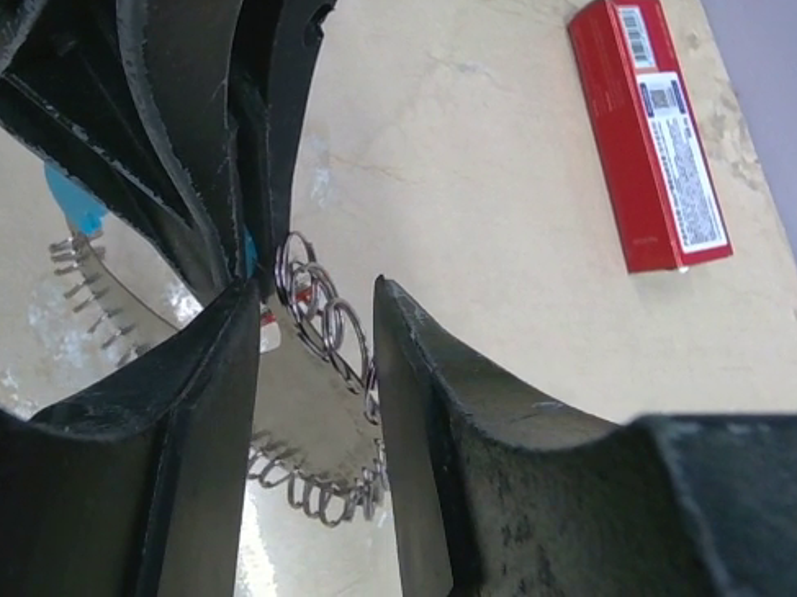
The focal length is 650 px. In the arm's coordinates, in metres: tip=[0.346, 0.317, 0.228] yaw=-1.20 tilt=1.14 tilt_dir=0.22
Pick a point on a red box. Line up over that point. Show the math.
Red box: pixel (643, 123)
Spot straight below the gripper: (194, 335)
Gap right in the image ~ 0.276 m
Gap up in the image ~ 0.137 m
Image right, in the arm's axes = (cos(yaw), sin(yaw)) = (cos(-1.20), sin(-1.20)) = (0.362, -0.932)
Image up, in the arm's axes = (-sin(yaw), cos(yaw)) = (0.932, 0.362)
Move = gap right * image right + gap up * image up = 0.276 * (0.362, -0.932) + 0.137 * (0.932, 0.362) = (0.228, -0.208) m
Target = tip + move = (0.346, 0.317) + (0.228, -0.208) = (0.574, 0.109) m
Distance to move = sqrt(0.228**2 + (-0.208)**2) = 0.309 m
Lined up before the move (within 0.02 m)? 0.309 >= 0.02, so no
